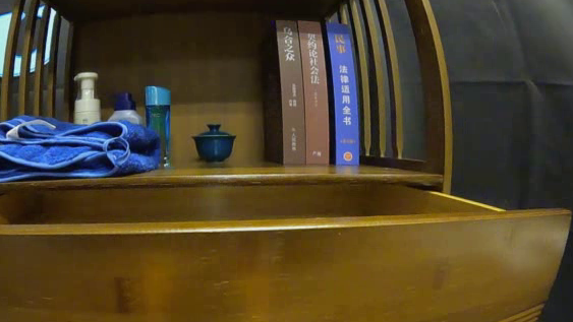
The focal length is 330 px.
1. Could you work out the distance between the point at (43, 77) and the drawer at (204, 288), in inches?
20.2
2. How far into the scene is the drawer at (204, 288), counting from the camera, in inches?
5.2
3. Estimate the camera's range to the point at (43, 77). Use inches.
16.8
